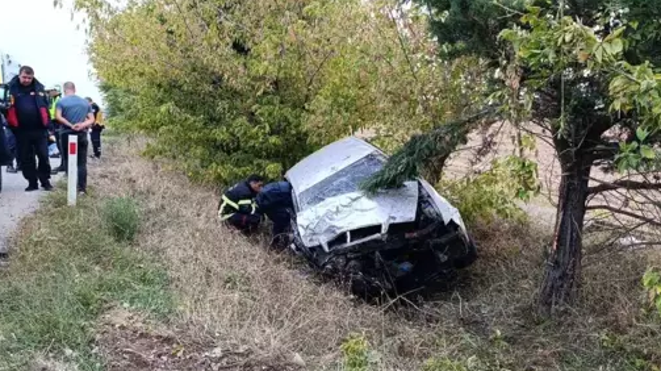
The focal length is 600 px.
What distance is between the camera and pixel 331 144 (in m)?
8.35

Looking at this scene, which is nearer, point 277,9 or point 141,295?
point 141,295

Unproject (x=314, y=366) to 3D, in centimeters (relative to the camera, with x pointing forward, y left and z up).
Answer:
(406, 10, -121)

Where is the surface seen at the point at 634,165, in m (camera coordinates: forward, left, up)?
(3.47, -1.76, 0.12)

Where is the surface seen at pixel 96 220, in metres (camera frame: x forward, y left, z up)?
(6.50, 2.49, -0.37)

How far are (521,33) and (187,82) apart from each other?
284 inches

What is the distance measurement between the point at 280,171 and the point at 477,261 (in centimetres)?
331

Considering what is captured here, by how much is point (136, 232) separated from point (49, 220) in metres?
1.03

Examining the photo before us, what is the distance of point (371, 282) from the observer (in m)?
6.14

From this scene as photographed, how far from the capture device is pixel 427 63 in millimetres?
7288

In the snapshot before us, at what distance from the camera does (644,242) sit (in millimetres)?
5732

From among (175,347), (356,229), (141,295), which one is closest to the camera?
(175,347)

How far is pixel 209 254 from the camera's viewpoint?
6.07m

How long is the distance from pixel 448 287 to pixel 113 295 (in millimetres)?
4102

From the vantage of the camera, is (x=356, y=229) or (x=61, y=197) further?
(x=61, y=197)

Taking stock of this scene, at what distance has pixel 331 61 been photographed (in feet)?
28.5

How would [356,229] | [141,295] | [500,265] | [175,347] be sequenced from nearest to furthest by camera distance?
[175,347], [141,295], [356,229], [500,265]

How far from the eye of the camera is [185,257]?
19.1 ft

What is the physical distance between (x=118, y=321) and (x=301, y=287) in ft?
6.20

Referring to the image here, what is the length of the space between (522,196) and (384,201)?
199 centimetres

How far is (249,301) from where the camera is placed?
4.98 m

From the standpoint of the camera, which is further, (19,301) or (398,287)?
(398,287)

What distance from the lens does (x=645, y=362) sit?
5.07 metres
